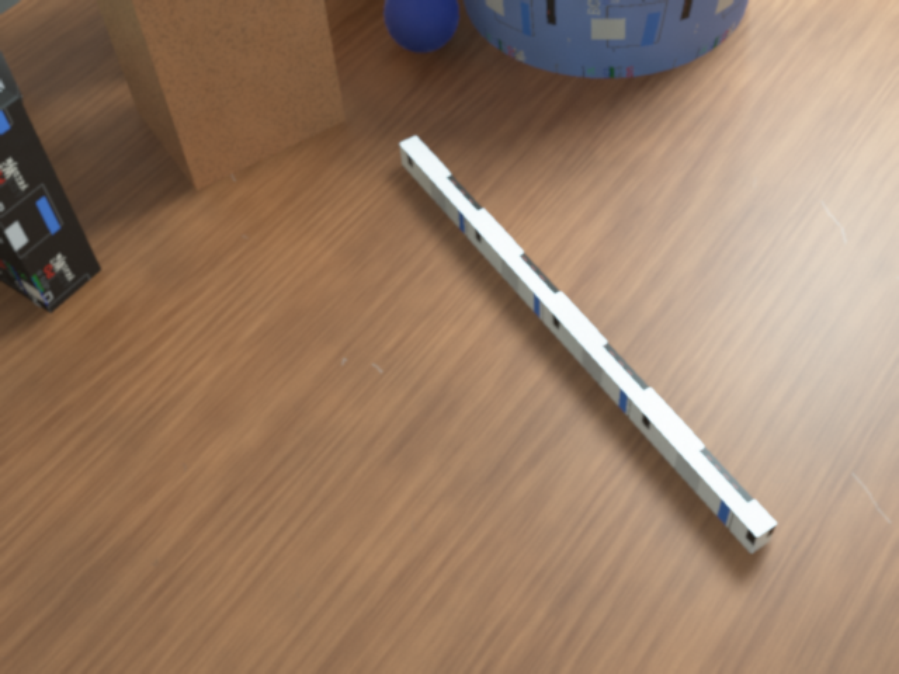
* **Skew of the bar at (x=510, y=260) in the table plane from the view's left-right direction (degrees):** 58 deg
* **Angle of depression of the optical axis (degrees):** 52 deg
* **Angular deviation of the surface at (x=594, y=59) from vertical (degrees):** 7 deg
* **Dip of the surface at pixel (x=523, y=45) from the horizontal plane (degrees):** 83 deg
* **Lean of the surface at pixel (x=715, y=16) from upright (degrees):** 6 deg
